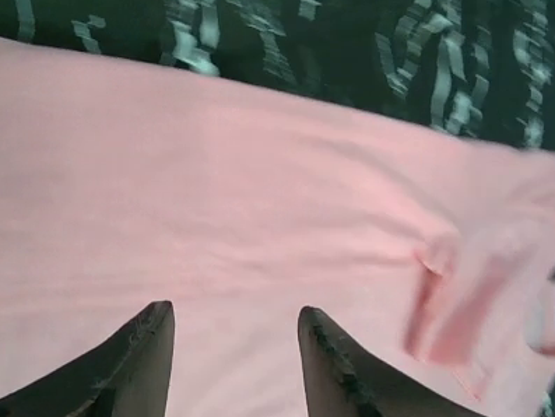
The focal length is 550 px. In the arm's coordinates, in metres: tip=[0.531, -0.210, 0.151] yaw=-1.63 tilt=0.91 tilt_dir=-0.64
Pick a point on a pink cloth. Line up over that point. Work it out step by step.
Pink cloth: at (214, 174)
Where the gripper would land: (76, 254)
Error right in the picture ~ 0.075 m
Error up in the picture ~ 0.037 m
Picture right, in the arm's axes = (cos(yaw), sin(yaw)) = (cos(-1.63), sin(-1.63)) = (-0.059, -0.998)
Picture up, in the arm's axes = (-sin(yaw), cos(yaw)) = (0.998, -0.059)
Move = error right * picture right + error up * picture up = 0.075 * (-0.059, -0.998) + 0.037 * (0.998, -0.059) = (0.033, -0.077) m
Goal = tip + move = (0.531, -0.210) + (0.033, -0.077) = (0.564, -0.287) m
Length of the move = sqrt(0.033**2 + (-0.077)**2) = 0.084 m
Lined up to begin with (within 0.02 m)? 0.084 >= 0.02, so no
